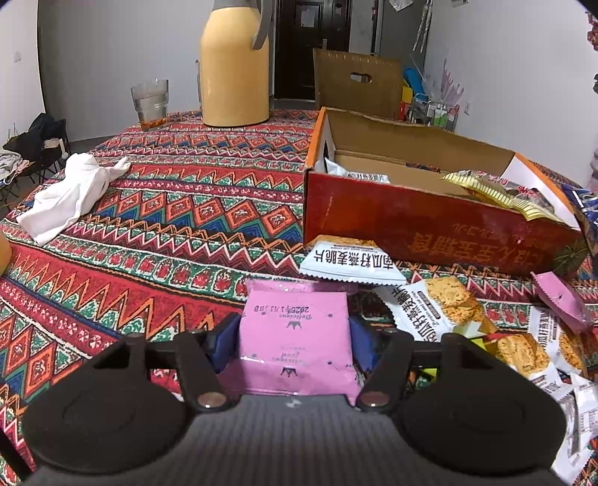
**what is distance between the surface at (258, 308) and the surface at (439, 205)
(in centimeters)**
Roughly 14.1 centimeters in a straight line.

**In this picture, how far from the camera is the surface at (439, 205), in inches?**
Looks like 7.0 inches.

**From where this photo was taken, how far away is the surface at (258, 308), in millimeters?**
Its depth is about 143 millimeters.

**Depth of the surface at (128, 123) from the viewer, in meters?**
I'd say 2.543 meters.

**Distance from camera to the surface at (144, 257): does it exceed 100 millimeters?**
yes

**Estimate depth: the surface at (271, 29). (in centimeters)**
It's 334.5 centimeters away.

